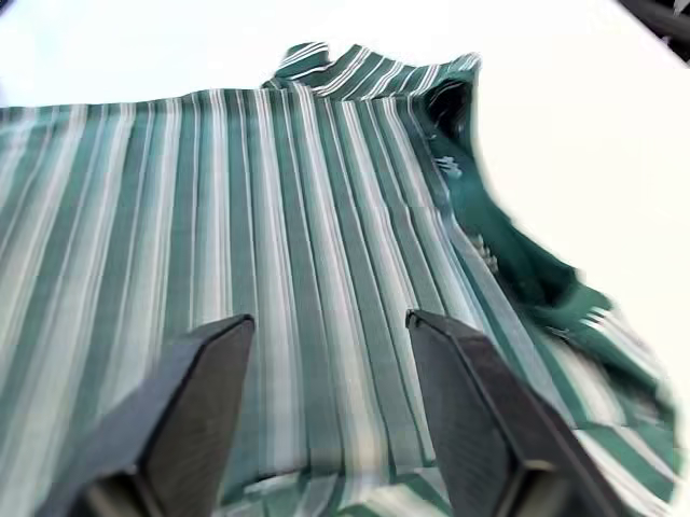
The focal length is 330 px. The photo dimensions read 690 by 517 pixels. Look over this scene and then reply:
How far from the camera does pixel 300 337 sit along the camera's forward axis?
0.578ft

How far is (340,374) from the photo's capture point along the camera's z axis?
167 millimetres

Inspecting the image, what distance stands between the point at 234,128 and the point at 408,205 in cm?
15.0

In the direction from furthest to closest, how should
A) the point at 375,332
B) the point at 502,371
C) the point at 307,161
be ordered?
1. the point at 307,161
2. the point at 375,332
3. the point at 502,371

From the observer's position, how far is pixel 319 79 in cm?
29.8

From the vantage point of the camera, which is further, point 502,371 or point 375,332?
point 375,332

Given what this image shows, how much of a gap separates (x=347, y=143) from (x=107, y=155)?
176mm

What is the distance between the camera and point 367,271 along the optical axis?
20.4 centimetres

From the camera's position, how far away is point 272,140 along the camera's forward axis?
0.259 m

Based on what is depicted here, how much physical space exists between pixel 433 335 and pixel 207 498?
0.060 m

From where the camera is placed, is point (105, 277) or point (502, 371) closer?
point (502, 371)

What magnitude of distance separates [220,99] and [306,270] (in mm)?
179

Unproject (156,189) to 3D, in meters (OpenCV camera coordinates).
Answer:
(-0.126, -0.062, 0.223)

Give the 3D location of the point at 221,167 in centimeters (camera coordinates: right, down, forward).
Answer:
(-8.8, -8.3, 23.9)

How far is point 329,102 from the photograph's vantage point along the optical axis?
291mm

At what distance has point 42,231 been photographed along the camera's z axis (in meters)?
0.199

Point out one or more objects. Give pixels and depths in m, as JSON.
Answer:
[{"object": "cloth", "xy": [323, 214], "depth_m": 0.226}]

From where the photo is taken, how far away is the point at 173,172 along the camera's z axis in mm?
231
